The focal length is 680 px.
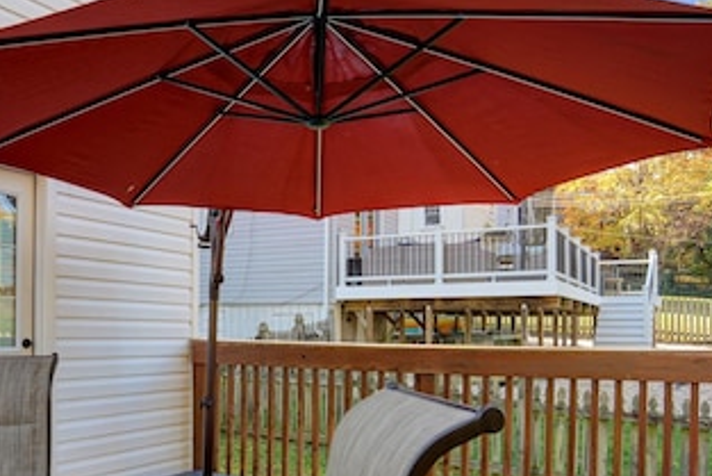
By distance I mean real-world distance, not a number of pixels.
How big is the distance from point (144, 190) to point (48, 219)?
1134 millimetres

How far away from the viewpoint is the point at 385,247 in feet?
41.6

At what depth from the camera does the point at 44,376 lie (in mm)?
2190

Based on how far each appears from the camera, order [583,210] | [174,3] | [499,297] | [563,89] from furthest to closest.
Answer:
1. [583,210]
2. [499,297]
3. [563,89]
4. [174,3]

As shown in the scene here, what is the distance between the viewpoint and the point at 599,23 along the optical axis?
81.1 inches

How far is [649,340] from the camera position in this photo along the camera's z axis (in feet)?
52.2

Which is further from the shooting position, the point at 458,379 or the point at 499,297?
the point at 499,297

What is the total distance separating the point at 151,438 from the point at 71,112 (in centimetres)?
285

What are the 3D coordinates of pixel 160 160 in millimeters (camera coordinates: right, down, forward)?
(-874, -342, 2992)

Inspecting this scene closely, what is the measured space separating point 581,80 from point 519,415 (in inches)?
127

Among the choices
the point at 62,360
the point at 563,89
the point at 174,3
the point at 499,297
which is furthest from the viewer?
the point at 499,297

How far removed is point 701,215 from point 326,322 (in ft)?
37.7

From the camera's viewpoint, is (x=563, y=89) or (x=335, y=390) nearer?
(x=563, y=89)

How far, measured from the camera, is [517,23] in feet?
6.94

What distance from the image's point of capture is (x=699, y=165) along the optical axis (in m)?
18.3

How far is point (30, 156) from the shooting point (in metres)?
2.62

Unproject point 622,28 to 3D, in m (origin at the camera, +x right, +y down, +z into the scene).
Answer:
(0.67, -0.53, 2.07)

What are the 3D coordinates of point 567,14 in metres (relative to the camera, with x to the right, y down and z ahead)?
(0.51, -0.55, 1.97)

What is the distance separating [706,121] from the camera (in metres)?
2.52

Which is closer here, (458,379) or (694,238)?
(458,379)

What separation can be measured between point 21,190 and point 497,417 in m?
3.54

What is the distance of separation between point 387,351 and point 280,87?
2090 mm

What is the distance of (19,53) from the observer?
2.06m
